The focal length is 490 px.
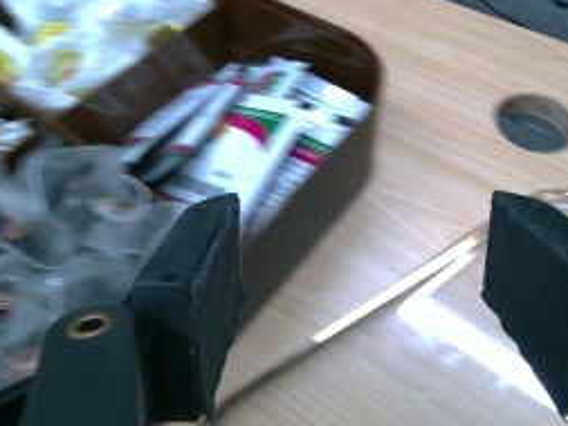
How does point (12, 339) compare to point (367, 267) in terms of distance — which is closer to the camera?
point (12, 339)

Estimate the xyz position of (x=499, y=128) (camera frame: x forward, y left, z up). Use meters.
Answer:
(0.288, -0.133, 0.052)

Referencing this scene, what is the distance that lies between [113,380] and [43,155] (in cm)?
19.3

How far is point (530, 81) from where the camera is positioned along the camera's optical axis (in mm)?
304

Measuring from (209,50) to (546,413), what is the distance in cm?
26.1

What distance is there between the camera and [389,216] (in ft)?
0.843

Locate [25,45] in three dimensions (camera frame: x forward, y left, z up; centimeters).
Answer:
(29.0, 14.9, 9.7)

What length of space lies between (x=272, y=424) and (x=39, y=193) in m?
0.138

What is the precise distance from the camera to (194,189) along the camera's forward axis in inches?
9.17

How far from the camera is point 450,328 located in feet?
0.727

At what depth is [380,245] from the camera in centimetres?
24.8

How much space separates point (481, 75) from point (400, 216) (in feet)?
0.418

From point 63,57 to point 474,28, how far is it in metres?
0.270

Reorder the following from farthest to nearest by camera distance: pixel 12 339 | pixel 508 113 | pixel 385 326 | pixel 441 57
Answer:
pixel 441 57 → pixel 508 113 → pixel 385 326 → pixel 12 339

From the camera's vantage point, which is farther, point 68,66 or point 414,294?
point 68,66

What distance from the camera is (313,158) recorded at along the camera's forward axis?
221mm

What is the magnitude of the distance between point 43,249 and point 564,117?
294 millimetres

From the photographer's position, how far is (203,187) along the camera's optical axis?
23.1 centimetres

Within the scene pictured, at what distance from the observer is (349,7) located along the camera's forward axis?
36.0cm

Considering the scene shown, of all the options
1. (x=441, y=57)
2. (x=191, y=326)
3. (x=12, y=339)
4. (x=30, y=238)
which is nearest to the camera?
(x=191, y=326)

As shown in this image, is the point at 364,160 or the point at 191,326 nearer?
the point at 191,326

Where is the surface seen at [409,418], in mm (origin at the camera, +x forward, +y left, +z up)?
(203, -53, -86)

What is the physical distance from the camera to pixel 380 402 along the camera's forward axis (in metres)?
0.207
